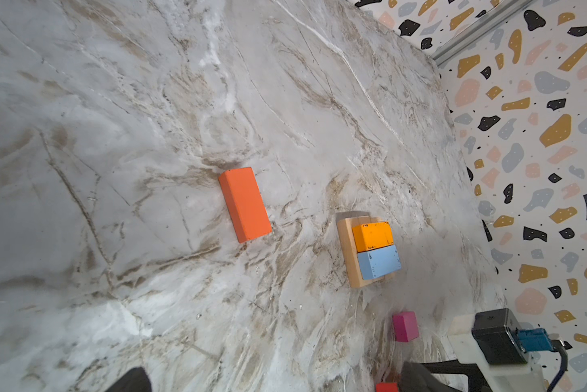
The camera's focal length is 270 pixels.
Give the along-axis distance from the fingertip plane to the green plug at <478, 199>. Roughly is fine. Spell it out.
not found
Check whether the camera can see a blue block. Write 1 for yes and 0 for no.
1
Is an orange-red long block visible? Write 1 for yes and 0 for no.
1
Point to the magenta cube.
<405, 327>
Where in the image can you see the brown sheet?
not in view
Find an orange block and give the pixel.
<372, 234>
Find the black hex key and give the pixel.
no black hex key visible
